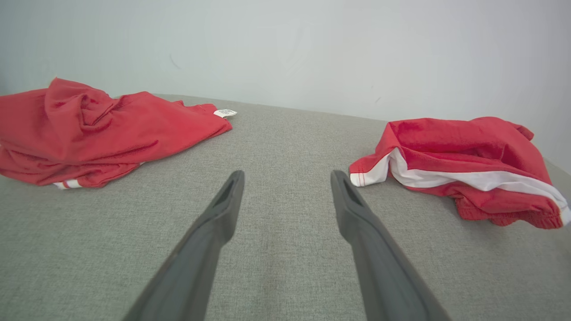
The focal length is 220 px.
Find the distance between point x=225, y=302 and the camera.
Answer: 165 mm
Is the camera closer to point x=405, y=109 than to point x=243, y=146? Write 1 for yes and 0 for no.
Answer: 0
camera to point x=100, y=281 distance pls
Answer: 160 mm
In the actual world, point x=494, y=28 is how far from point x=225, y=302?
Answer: 828 mm
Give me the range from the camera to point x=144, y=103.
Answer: 282 mm
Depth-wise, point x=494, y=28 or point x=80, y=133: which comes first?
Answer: point x=80, y=133
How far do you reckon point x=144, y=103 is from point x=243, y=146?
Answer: 140 mm
